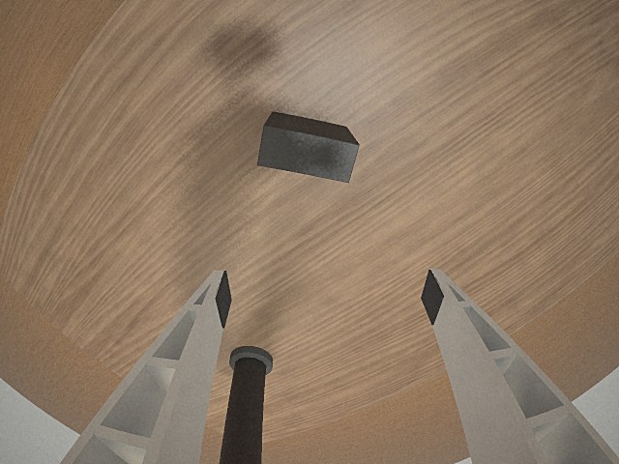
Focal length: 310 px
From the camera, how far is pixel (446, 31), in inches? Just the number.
12.4
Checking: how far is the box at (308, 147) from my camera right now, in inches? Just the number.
11.7
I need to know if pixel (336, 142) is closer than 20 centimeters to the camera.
No
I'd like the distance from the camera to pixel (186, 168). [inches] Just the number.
15.8
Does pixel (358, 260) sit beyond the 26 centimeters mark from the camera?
Yes
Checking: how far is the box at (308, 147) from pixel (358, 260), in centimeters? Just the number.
24.0
